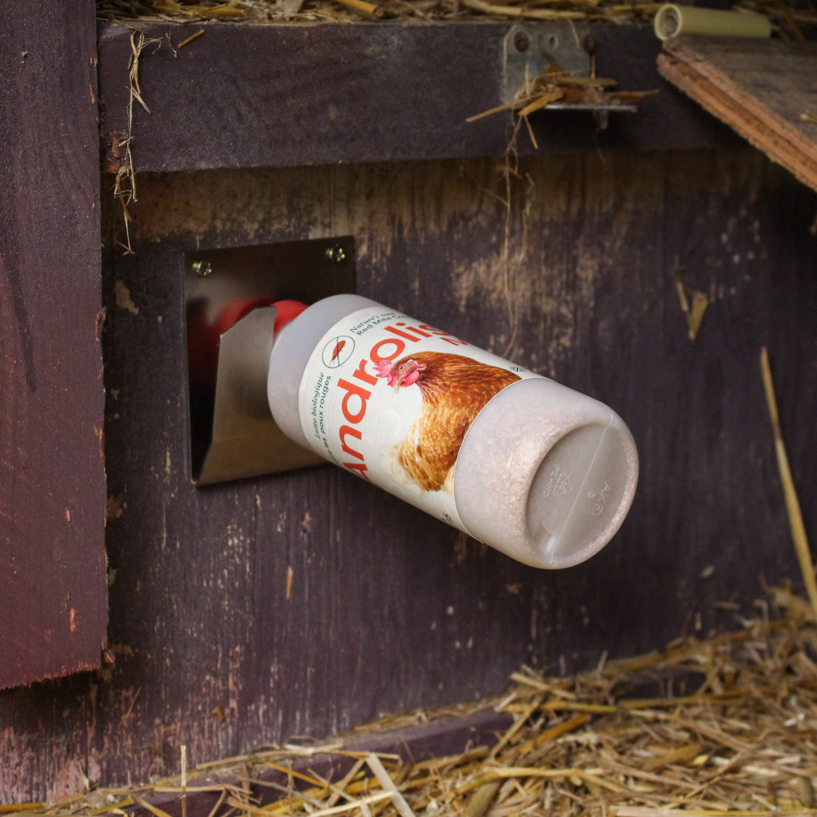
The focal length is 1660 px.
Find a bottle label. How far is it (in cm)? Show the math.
Position in the image: (399, 402)
Opposite edges: (315, 347), (459, 445)
Apparent size = sqrt((459 - 315)**2 + (445 - 347)**2) = 174 px
Real size ~ 7.7 cm
Depth = focal length * real size / apparent size = 1660 * 7.7 / 174 = 73.5 cm
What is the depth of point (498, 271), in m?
0.90
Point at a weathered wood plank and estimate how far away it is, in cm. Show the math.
Position in the image: (359, 95)
Opposite edges: (100, 85), (722, 130)
Apparent size = sqrt((722 - 100)**2 + (130 - 85)**2) = 624 px
Real size ~ 29.2 cm
Depth = focal length * real size / apparent size = 1660 * 29.2 / 624 = 77.7 cm
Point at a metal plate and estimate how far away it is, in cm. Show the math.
Position in the image: (247, 349)
Opposite edges: (213, 481), (274, 243)
Apparent size = sqrt((274 - 213)**2 + (481 - 243)**2) = 246 px
Real size ~ 12.1 cm
Depth = focal length * real size / apparent size = 1660 * 12.1 / 246 = 81.7 cm
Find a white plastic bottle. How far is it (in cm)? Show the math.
Position in the image: (453, 429)
Opposite edges: (277, 340), (623, 514)
Apparent size = sqrt((623 - 277)**2 + (514 - 340)**2) = 387 px
Real size ~ 16.7 cm
Depth = focal length * real size / apparent size = 1660 * 16.7 / 387 = 71.6 cm
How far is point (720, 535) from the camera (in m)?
1.03
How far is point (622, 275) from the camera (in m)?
0.95
